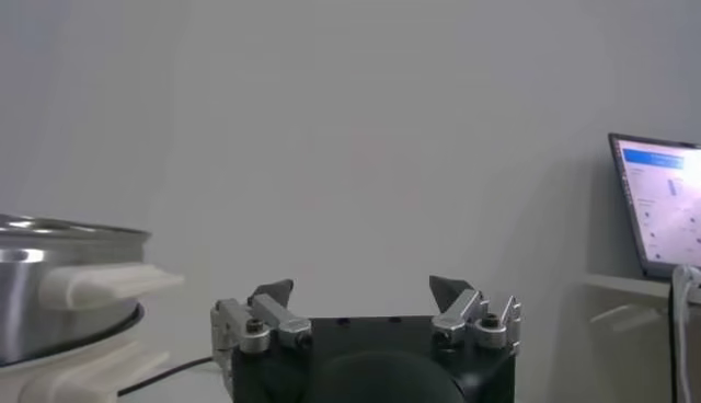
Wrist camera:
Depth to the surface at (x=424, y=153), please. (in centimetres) 66 cm
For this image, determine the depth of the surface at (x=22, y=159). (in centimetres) 57 cm
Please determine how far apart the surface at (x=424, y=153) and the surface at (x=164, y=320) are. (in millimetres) 517 mm
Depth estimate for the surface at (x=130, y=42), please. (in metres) 0.60 m
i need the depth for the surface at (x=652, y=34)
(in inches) 30 in
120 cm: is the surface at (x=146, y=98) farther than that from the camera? no
